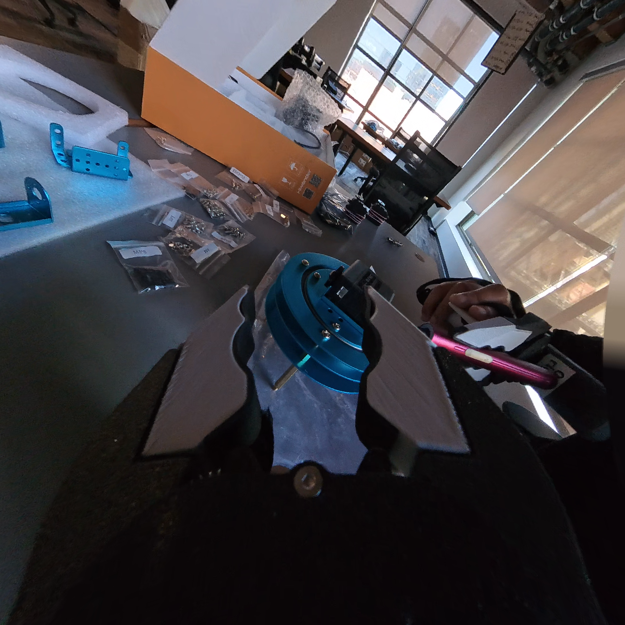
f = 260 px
The orange box seen at (236, 135) and the blue round double-disc assembly seen at (287, 304): which is further from the camera?
(1) the orange box (2) the blue round double-disc assembly
1
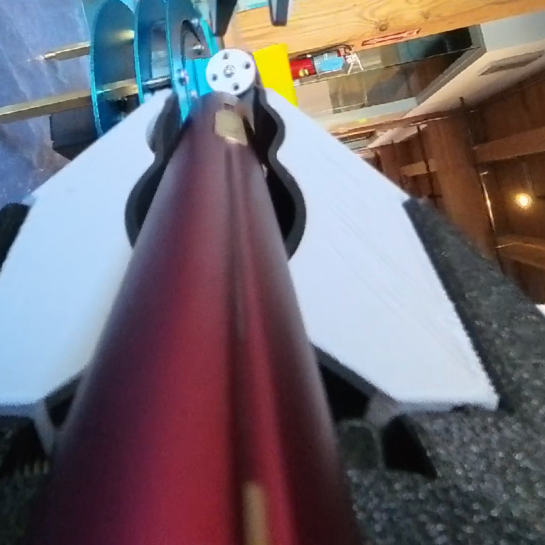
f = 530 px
The small silver hub seen at (229, 73) and the red screwdriver seen at (206, 372): which is further from the camera?
(1) the red screwdriver (2) the small silver hub
2
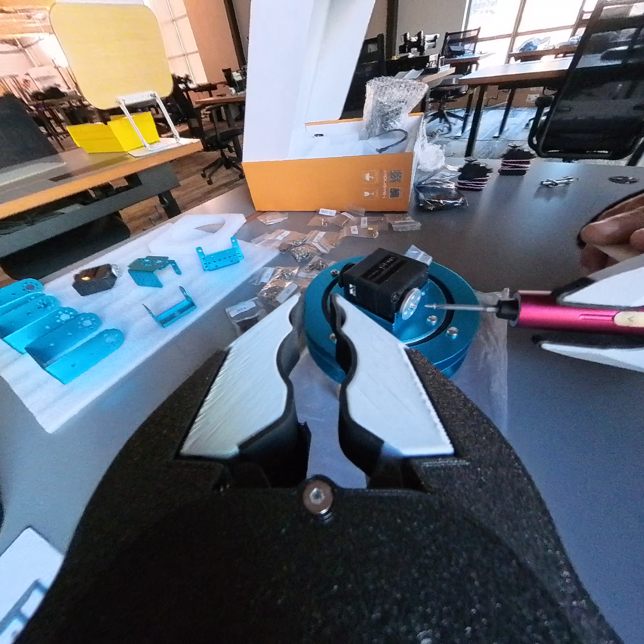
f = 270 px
The white foam sheet seen at (122, 348) and the open orange box seen at (327, 184): which is further from the camera?
(1) the open orange box (2) the white foam sheet
1
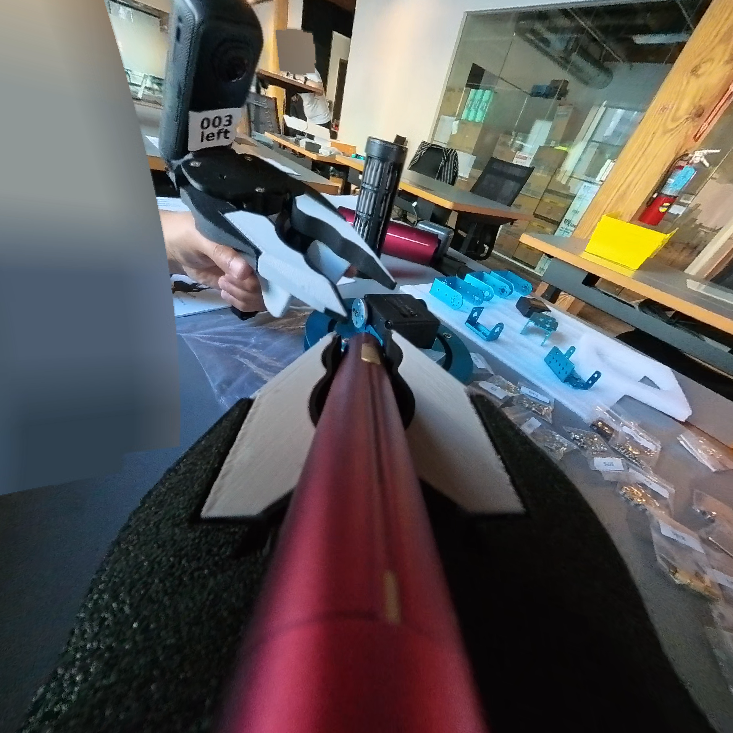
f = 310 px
The black bit holder seen at (380, 190) and the horn seen at (359, 311): which is further from the camera?
(1) the black bit holder (2) the horn
1
